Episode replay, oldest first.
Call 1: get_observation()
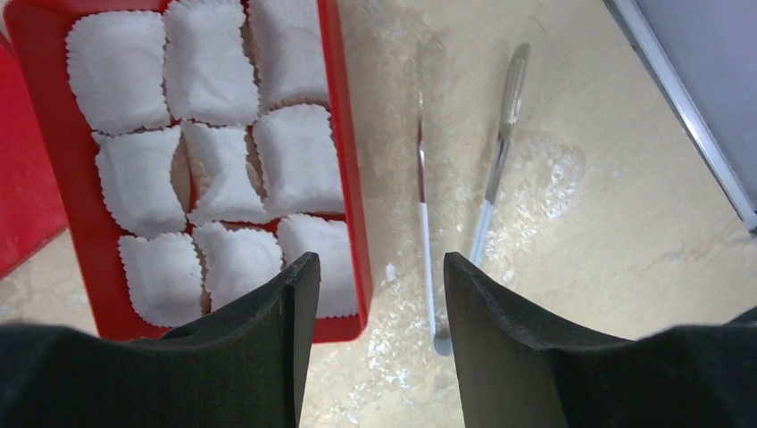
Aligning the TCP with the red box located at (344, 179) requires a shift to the left.
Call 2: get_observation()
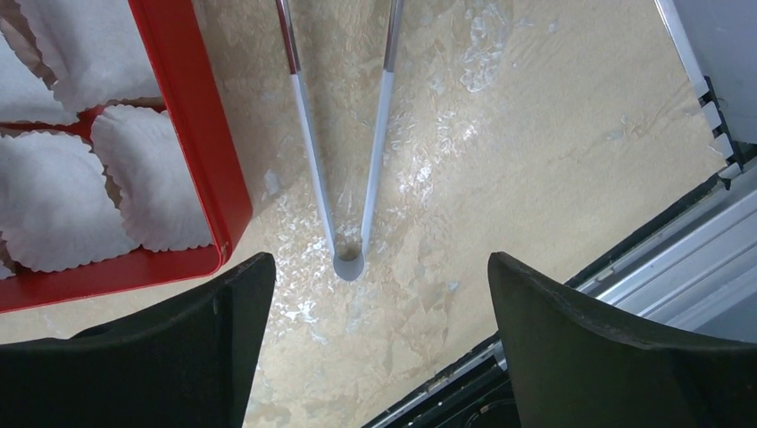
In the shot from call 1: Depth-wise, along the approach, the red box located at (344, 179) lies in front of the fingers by ninety-five millimetres.
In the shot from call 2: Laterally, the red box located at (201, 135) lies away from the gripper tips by eighty-six millimetres to the left.
